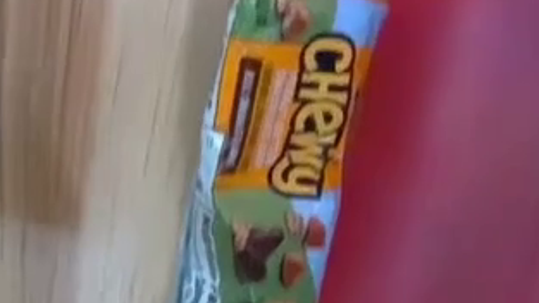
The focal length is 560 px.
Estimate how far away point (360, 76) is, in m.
0.111
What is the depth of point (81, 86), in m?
0.108
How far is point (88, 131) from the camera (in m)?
0.112
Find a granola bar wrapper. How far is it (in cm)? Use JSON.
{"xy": [309, 9], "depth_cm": 9.9}
